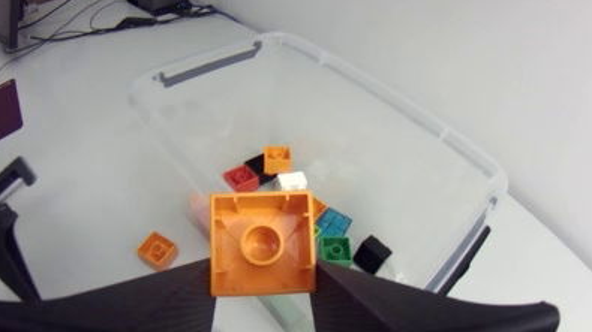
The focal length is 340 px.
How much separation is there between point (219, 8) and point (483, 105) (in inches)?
28.71

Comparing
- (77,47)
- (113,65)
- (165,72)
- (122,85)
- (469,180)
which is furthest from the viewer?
(77,47)

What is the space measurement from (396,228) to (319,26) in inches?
18.64

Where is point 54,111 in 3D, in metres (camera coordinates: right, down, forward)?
(-0.436, -0.105, 0.503)

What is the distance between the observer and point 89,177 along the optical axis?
1.331ft

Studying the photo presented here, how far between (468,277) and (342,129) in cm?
23.8

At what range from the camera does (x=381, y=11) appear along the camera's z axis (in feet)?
1.753

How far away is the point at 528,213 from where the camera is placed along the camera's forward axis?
0.450 meters

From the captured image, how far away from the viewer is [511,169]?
18.64 inches

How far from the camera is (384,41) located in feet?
1.833

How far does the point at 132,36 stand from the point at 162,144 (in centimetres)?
66.1

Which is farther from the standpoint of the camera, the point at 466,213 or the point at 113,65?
the point at 113,65

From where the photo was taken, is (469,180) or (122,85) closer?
(469,180)

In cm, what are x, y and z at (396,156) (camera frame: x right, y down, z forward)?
(9.3, -0.9, 30.5)

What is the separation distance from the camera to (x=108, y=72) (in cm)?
60.4

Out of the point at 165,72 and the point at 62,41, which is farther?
the point at 62,41

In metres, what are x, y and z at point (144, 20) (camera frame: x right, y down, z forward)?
(-0.393, -0.393, 0.782)

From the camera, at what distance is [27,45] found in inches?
28.02

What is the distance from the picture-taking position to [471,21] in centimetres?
42.5

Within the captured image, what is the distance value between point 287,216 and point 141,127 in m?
0.456

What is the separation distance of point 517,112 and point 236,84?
1.329 feet

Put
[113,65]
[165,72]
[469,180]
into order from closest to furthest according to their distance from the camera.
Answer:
[469,180], [165,72], [113,65]

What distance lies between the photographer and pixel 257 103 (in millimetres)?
390
